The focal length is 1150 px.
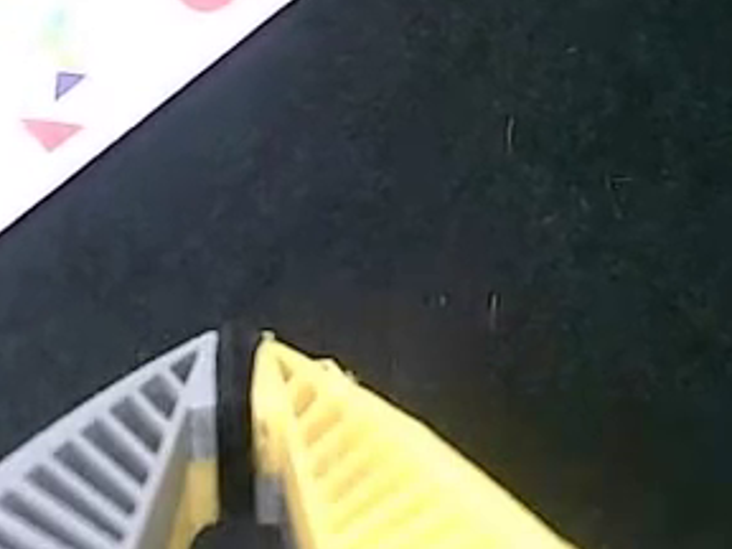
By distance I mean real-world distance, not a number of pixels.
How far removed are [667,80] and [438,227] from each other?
0.147ft

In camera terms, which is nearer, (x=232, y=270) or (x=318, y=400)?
(x=318, y=400)

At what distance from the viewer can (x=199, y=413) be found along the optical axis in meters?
0.127

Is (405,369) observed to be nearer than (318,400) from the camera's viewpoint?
No

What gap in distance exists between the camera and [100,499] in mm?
109

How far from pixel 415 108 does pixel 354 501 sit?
9.1cm

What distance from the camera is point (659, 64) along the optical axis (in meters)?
0.192

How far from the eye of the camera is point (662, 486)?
0.188 meters

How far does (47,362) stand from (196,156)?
0.041 meters

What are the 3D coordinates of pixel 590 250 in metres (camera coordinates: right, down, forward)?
(0.036, -0.004, 0.189)

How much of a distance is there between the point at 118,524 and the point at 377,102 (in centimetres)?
10.1

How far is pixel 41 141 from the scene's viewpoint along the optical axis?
0.612ft

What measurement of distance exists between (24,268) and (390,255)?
6.0 centimetres

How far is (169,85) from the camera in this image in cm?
18.8

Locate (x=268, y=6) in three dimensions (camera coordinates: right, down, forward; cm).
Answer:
(-1.6, -4.5, 19.0)

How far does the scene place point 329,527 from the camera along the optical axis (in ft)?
0.365

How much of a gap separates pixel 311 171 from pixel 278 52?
0.021 metres

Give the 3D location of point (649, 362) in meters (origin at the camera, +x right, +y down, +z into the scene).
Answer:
(0.045, 0.014, 0.189)

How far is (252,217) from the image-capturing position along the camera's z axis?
18.7 centimetres

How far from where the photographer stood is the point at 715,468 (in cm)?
18.8
